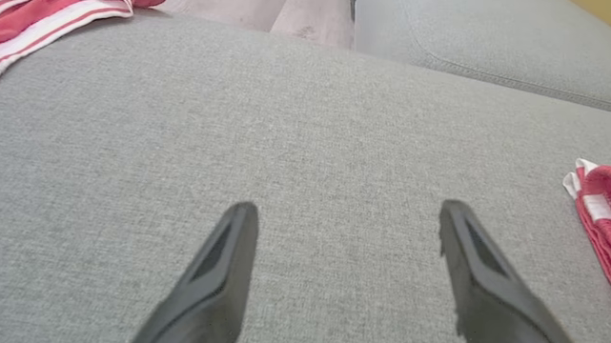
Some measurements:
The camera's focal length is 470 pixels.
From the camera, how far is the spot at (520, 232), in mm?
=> Around 244 mm.
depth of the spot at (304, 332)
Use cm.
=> It's roughly 18.1 cm from the lens.
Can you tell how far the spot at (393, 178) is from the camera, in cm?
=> It's about 26.4 cm away.
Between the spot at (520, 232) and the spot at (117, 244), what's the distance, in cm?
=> Approximately 20.0 cm.
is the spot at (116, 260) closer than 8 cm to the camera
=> No
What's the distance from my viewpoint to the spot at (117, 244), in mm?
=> 199 mm.
